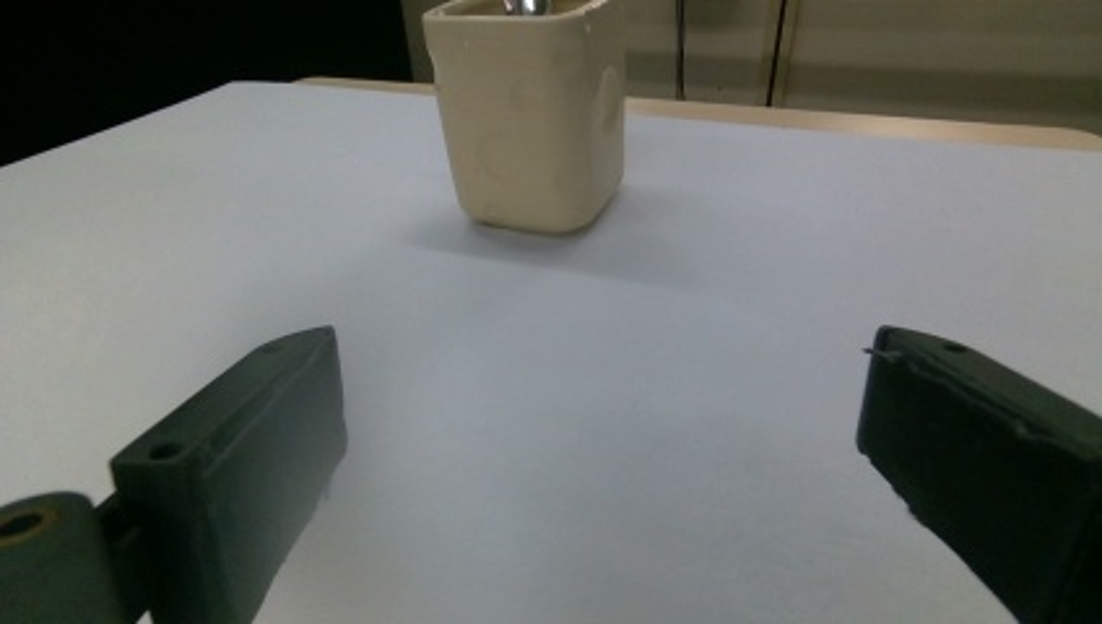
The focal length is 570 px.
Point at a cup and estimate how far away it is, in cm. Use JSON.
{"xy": [528, 71], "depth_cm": 24.7}
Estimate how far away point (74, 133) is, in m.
0.826
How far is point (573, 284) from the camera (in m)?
0.268
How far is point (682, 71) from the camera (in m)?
1.443
